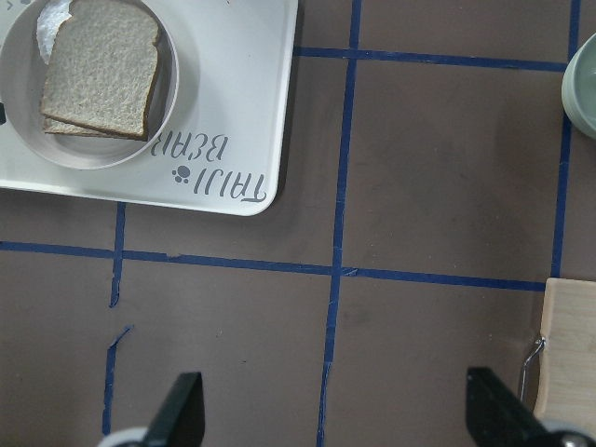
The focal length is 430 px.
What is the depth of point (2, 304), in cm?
48.5
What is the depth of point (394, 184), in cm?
47.1
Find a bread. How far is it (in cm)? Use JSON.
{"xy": [100, 78], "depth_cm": 44.6}
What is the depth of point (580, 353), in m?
0.45
